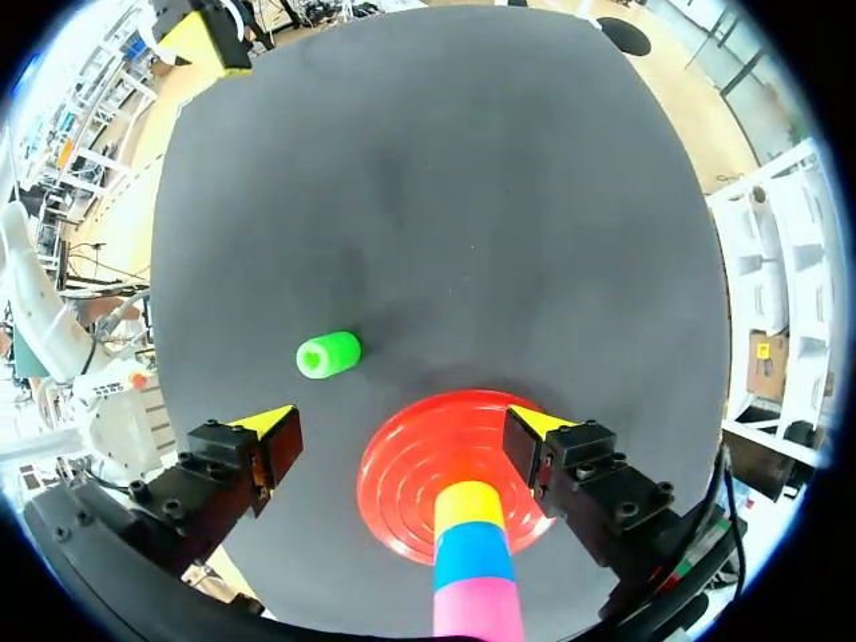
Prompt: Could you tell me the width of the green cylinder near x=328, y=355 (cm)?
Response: Approximately 2.4 cm.

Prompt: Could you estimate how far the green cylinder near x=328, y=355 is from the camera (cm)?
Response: Approximately 15.5 cm.

